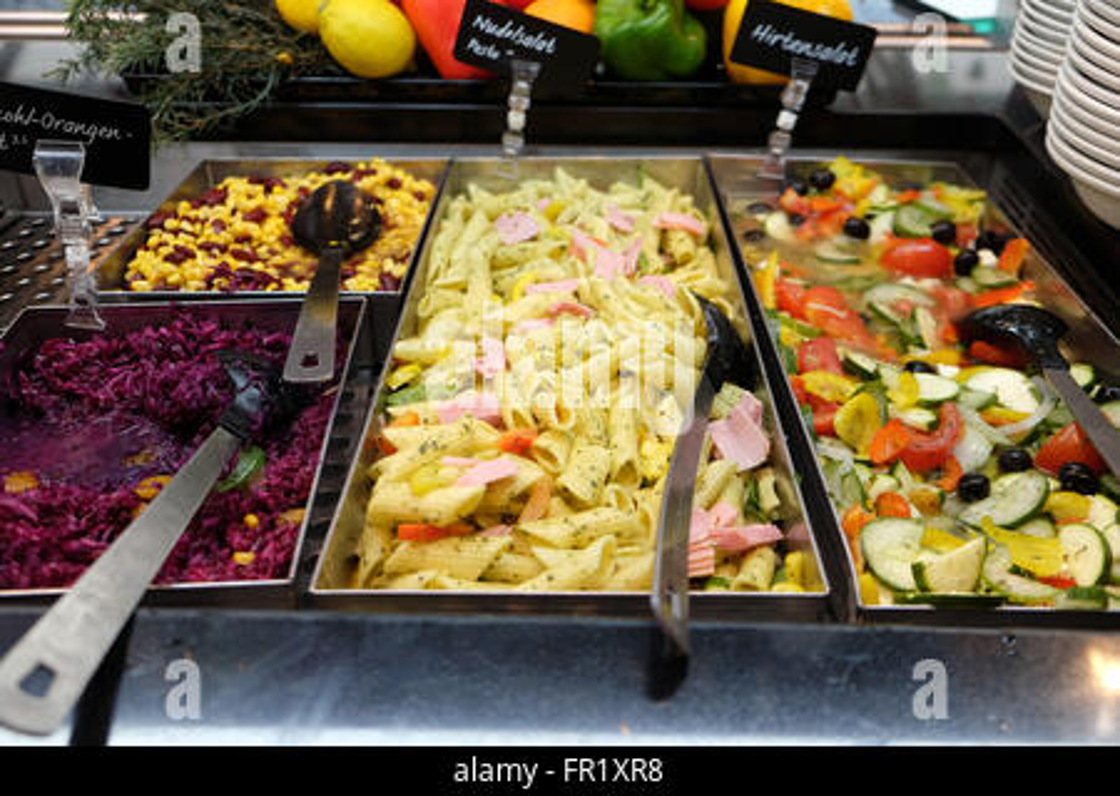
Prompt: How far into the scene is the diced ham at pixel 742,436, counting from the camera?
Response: Roughly 1.03 metres.

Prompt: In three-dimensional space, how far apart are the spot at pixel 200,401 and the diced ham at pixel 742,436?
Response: Roughly 0.46 metres.

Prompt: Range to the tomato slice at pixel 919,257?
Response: Roughly 1.36 metres.

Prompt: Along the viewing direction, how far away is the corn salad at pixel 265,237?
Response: Roughly 1.34 metres.

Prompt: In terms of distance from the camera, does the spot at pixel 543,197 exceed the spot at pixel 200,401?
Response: Yes.

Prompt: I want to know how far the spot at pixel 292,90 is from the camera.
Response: Roughly 1.47 metres.

